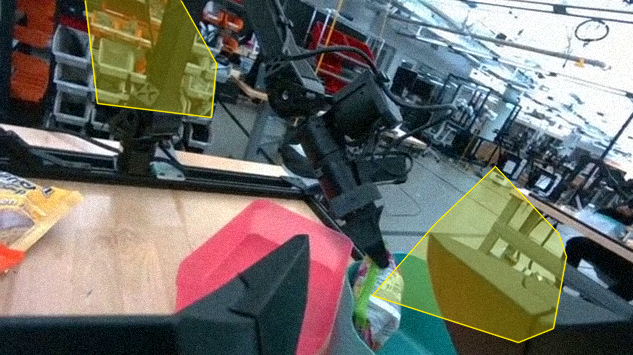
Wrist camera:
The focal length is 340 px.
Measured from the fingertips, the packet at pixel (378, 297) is 12 in away.
